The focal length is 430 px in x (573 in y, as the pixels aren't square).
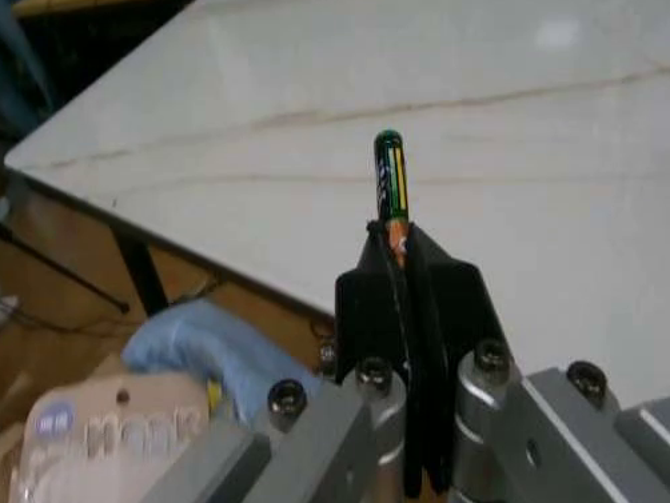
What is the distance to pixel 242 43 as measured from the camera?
66.9 cm

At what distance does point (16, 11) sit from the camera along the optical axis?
1.818m

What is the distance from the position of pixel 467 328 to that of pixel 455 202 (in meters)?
0.246

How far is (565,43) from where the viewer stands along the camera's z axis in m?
0.409

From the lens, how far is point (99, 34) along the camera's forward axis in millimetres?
1721

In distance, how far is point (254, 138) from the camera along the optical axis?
19.24 inches

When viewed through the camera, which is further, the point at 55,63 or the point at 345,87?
the point at 55,63

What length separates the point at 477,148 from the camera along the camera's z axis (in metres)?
0.360

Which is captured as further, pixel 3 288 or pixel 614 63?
pixel 3 288

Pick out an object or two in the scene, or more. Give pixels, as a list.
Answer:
- thin dark green stick (390, 184)

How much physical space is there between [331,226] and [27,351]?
5.786 ft

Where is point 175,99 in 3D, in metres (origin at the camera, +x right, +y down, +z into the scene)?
(-0.227, -0.164, 0.623)

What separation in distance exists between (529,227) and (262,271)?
0.207m

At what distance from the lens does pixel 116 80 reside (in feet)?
2.457

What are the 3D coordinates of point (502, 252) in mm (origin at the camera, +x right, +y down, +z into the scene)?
(116, 1, 291)

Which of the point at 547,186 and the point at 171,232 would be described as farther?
the point at 171,232

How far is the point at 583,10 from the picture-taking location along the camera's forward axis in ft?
1.424

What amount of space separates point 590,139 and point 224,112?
41.1 cm
